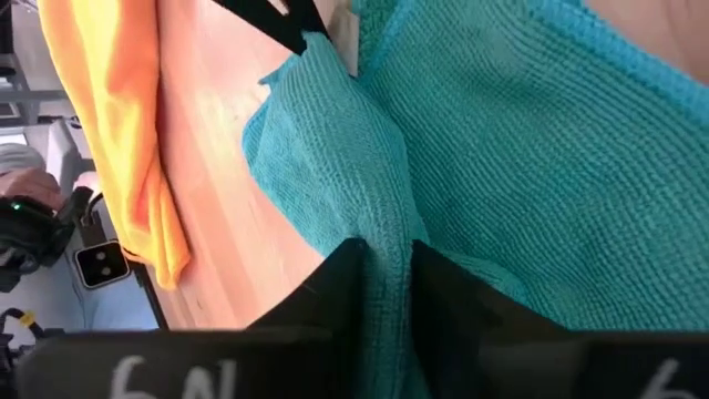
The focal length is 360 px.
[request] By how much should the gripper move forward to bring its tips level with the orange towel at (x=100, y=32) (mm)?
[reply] Around 170 millimeters forward.
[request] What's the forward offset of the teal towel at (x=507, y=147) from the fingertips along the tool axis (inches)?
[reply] Close to 0.3 inches.
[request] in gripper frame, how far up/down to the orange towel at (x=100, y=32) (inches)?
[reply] Go 3.0 inches up.
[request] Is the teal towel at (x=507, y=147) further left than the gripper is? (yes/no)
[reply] No.
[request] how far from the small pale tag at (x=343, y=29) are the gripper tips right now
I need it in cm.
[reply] Estimated at 9.0 centimeters.
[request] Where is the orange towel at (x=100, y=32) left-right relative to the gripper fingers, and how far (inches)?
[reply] That's 7.2 inches left.
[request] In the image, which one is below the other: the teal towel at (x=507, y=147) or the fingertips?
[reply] In the image, the fingertips are below the teal towel at (x=507, y=147).
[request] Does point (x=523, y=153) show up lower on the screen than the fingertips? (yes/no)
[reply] No.
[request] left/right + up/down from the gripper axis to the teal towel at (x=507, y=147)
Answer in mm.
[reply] It's 35 millimeters right and 33 millimeters up.
